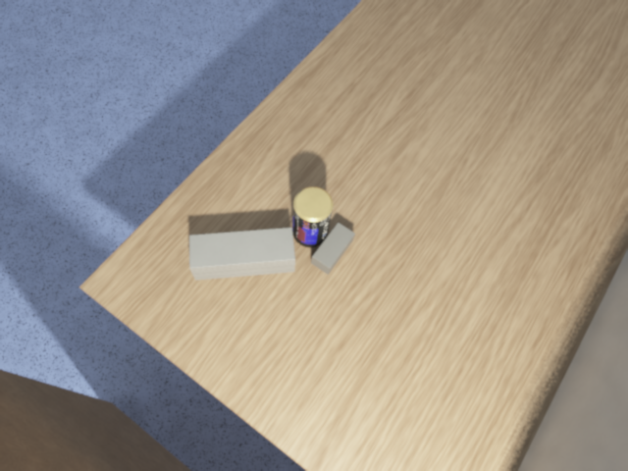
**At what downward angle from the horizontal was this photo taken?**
66 deg

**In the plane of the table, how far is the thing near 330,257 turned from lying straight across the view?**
55 deg

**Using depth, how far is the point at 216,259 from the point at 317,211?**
18.9 cm

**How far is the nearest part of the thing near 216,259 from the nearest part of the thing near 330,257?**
3.2 cm

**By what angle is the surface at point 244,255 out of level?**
0 deg

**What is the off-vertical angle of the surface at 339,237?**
90 deg

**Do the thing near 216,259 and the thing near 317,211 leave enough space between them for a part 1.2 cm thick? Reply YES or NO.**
NO

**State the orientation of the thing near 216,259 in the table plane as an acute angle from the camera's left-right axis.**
6 deg

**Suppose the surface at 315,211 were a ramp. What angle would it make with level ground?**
0 deg

